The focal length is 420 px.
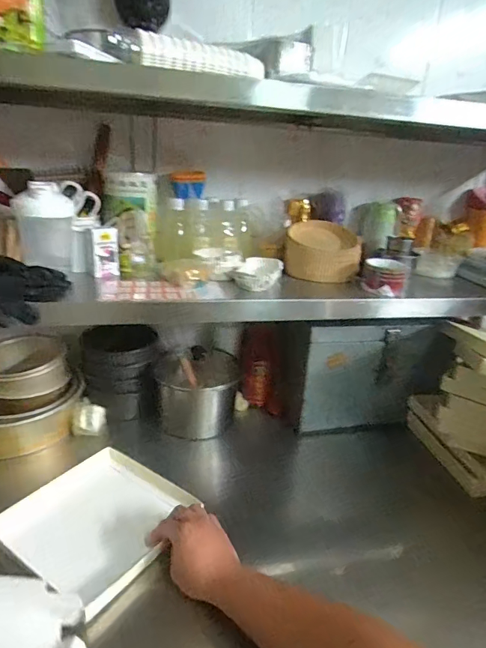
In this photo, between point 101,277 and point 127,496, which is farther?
point 101,277

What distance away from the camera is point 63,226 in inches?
27.57

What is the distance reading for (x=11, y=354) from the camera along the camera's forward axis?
83.0 centimetres

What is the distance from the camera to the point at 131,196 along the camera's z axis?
776mm

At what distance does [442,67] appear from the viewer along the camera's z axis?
1050 millimetres

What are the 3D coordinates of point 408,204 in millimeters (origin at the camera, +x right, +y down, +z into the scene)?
(385, -278, 976)

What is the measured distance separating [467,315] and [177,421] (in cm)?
77.5

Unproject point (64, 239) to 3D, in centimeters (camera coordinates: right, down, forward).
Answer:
(-30.3, -14.3, 70.9)

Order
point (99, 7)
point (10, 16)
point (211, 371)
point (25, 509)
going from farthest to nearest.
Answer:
1. point (211, 371)
2. point (99, 7)
3. point (25, 509)
4. point (10, 16)

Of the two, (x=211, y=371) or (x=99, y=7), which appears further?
(x=211, y=371)

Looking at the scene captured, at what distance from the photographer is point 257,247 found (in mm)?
930

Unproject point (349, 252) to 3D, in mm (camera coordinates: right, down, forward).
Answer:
(216, -146, 852)

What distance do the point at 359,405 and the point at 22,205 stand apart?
72.8 centimetres

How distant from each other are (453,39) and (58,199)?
3.299ft

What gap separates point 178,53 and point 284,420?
70.7cm

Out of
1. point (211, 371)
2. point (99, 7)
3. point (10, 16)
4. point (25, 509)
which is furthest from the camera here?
point (211, 371)

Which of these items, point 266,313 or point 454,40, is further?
point 454,40

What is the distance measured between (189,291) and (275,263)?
0.21 metres

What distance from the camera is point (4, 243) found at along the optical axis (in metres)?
0.74

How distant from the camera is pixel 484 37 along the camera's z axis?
0.97 m

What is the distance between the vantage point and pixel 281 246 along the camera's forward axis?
909 mm

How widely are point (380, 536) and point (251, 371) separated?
0.43 meters

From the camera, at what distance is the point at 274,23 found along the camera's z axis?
822 mm
